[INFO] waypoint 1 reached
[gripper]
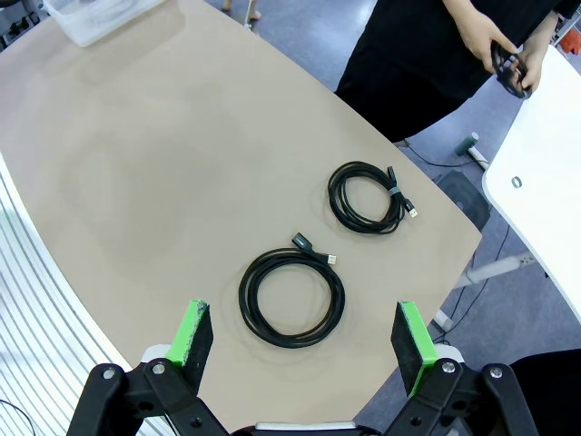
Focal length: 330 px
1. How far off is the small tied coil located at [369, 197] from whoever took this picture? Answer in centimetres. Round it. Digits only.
56
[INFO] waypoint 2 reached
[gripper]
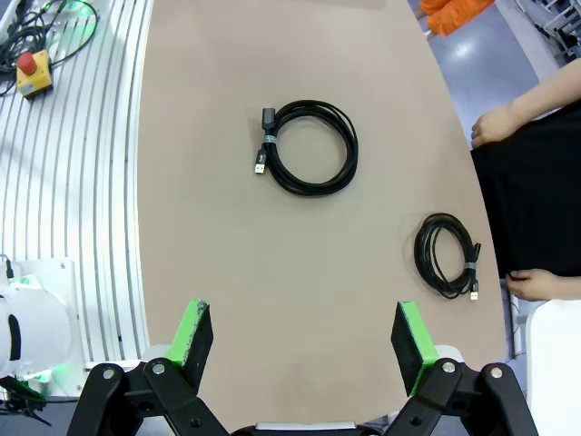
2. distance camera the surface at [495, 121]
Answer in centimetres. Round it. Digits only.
58
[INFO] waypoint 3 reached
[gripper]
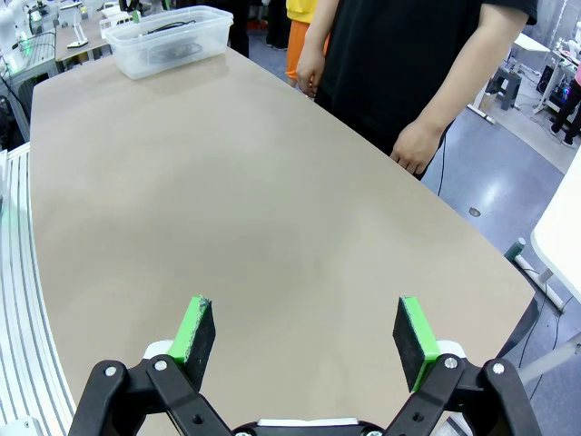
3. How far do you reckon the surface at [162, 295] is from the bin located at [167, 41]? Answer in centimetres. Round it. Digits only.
63
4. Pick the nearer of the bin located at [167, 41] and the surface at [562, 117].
bin located at [167, 41]
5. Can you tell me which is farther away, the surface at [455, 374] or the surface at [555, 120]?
surface at [555, 120]
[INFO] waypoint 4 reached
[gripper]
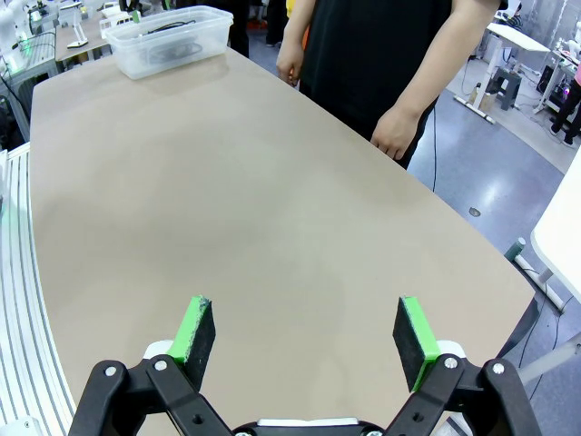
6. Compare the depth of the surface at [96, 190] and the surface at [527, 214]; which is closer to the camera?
surface at [96, 190]
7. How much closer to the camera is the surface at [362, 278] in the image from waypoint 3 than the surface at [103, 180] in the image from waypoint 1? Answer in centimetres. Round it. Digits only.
9
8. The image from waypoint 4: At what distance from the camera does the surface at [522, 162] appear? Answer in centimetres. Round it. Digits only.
231
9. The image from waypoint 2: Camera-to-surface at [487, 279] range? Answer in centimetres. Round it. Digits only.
52
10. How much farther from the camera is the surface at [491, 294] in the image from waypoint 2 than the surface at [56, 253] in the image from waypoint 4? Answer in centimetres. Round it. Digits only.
14
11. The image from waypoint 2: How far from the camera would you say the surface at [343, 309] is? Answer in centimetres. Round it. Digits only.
44
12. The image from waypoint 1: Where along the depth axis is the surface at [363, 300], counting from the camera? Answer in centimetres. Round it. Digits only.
50
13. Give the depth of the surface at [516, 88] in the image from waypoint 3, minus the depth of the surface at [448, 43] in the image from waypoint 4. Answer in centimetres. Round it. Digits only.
239
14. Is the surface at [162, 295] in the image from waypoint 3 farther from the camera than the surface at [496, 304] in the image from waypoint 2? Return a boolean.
false
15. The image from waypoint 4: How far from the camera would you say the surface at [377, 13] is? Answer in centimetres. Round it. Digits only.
56
